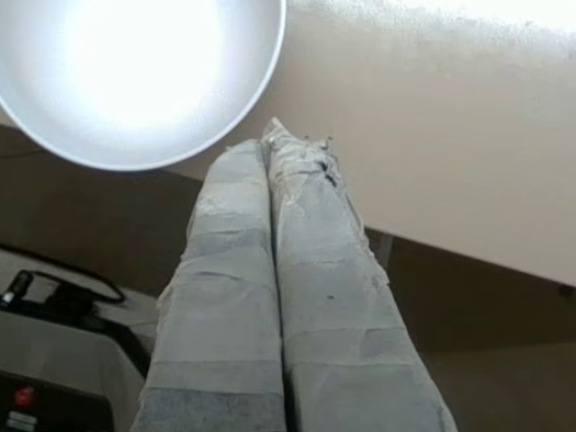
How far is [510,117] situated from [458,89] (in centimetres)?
2.5

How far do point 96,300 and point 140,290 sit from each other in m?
0.084

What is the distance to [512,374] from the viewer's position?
553 millimetres

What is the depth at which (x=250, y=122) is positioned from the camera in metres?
0.311

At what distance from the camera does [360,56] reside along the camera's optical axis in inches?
11.95

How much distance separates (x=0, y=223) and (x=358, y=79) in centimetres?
111.6

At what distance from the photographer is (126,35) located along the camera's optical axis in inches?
11.22

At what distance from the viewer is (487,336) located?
0.627 meters

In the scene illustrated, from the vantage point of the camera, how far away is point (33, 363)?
1.032 m

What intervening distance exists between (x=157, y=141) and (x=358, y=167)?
0.089 meters

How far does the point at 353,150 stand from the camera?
0.308 metres

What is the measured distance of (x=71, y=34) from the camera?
278 millimetres

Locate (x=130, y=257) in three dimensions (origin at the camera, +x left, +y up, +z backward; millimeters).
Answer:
(288, -76, -1273)

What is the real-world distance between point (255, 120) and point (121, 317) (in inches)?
40.84

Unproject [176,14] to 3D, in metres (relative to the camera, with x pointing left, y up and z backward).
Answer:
(0.046, 0.082, -0.286)

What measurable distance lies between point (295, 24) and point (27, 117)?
120mm

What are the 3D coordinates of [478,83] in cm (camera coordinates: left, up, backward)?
(-7.9, 5.5, -30.5)

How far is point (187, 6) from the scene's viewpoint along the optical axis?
28.5 centimetres
